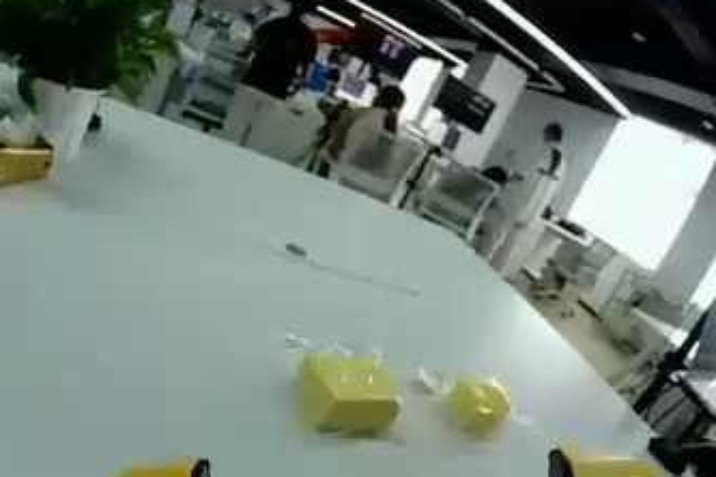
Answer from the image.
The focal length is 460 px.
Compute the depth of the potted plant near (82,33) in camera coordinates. 48.3 centimeters
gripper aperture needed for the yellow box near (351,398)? 9.7 centimeters
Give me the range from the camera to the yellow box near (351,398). 40.9 centimeters
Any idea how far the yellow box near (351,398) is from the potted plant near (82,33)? 59.4 centimeters
